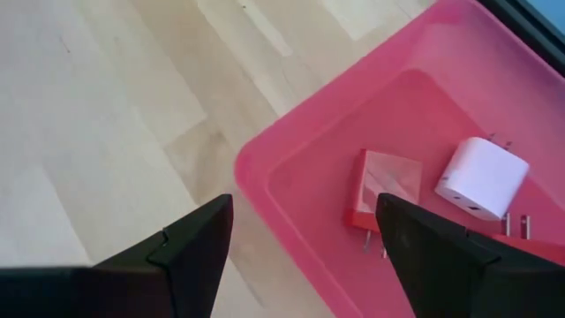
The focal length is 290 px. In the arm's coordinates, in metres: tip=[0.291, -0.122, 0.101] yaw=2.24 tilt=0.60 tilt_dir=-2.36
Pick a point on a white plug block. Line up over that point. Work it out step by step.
White plug block: pixel (483, 176)
Where the gripper would land: (306, 217)
Offset right in the image: about 0.119 m
Offset up in the image: about 0.025 m
Image right, in the arm's axes = (cos(yaw), sin(yaw)) = (cos(2.24), sin(2.24)) = (-0.620, 0.784)
Image up, in the arm's axes = (-sin(yaw), cos(yaw)) = (-0.784, -0.620)
Move = offset right * image right + offset up * image up = 0.119 * (-0.620, 0.784) + 0.025 * (-0.784, -0.620) = (-0.093, 0.078) m
Target = tip + move = (0.291, -0.122) + (-0.093, 0.078) = (0.198, -0.044) m
Length of the move = sqrt((-0.093)^2 + 0.078^2) = 0.121 m
Lined up already (within 0.02 m)? 0.121 >= 0.02, so no
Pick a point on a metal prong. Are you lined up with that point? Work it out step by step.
Metal prong: pixel (524, 220)
Where the gripper would land: (306, 217)
Offset right in the image: about 0.156 m
Offset up in the image: about -0.004 m
Image right, in the arm's axes = (cos(yaw), sin(yaw)) = (cos(2.24), sin(2.24)) = (-0.620, 0.784)
Image up, in the arm's axes = (-sin(yaw), cos(yaw)) = (-0.784, -0.620)
Move = offset right * image right + offset up * image up = 0.156 * (-0.620, 0.784) + (-0.004) * (-0.784, -0.620) = (-0.094, 0.125) m
Target = tip + move = (0.291, -0.122) + (-0.094, 0.125) = (0.197, 0.003) m
Length of the move = sqrt((-0.094)^2 + 0.125^2) = 0.156 m
Lined up (within 0.02 m)? 0.156 >= 0.02, so no
